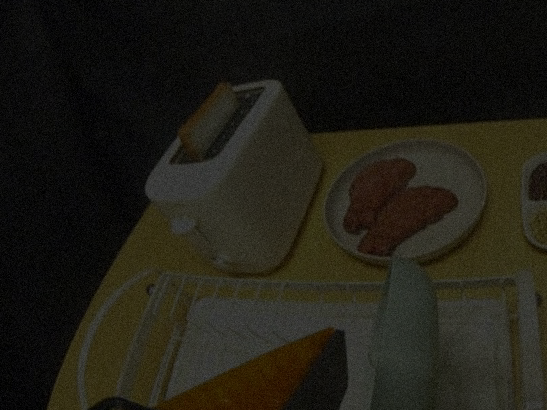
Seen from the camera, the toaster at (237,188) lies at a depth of 0.483 meters.
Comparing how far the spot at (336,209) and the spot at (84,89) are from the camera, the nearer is the spot at (336,209).
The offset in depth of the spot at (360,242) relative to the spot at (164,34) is -0.252 meters.
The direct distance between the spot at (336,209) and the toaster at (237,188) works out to 0.149 meters.
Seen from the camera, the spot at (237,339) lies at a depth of 0.475 meters.
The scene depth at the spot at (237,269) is 0.545 meters.
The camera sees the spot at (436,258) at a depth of 0.452 meters.
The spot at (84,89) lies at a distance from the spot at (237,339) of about 0.756 meters.
